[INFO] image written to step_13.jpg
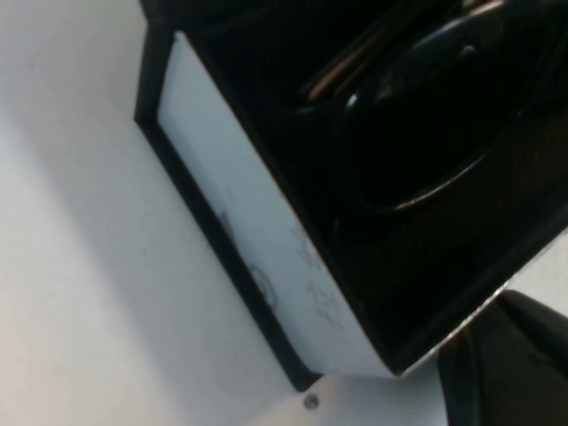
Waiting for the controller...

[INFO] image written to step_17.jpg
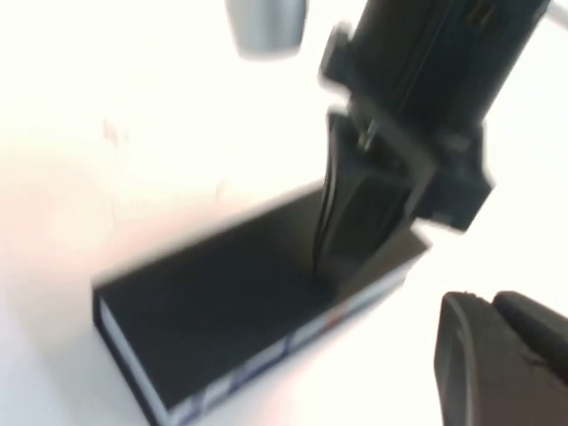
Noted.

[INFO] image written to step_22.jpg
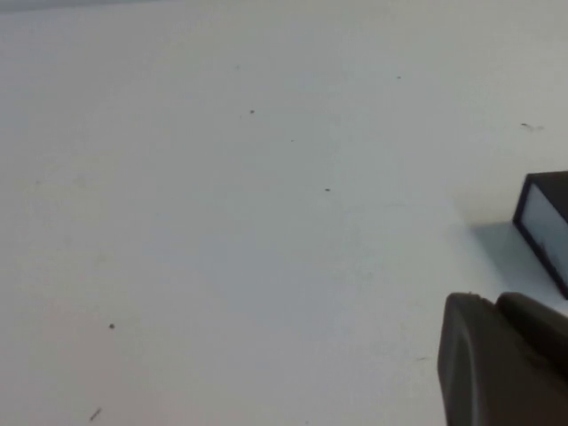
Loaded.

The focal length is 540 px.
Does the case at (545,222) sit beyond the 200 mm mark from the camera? yep
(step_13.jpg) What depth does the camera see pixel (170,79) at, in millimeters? About 93 mm.
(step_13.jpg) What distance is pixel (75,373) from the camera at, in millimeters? Somewhere near 97 mm.
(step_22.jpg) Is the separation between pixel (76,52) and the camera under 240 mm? nope
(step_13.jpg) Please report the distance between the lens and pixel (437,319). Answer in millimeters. 84 mm from the camera.
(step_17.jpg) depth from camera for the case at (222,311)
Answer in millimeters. Close to 244 mm.
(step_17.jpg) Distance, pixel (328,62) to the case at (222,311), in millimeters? Just about 117 mm.
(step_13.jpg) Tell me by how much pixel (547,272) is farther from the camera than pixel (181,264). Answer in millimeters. My estimate is 29 mm.
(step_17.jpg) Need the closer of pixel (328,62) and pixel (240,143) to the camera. The nearer one is pixel (328,62).
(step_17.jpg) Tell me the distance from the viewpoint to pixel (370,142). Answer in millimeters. It's about 209 mm away.
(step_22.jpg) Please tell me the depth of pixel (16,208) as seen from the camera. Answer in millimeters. 338 mm or so.
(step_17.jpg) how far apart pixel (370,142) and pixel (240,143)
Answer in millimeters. Roughly 160 mm in a straight line.
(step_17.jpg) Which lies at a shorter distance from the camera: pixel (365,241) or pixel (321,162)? Closer: pixel (365,241)
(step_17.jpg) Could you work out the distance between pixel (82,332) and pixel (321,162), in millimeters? About 192 mm.
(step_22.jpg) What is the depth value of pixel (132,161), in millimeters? Close to 375 mm.
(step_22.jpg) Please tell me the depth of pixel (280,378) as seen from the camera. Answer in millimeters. It's about 249 mm away.
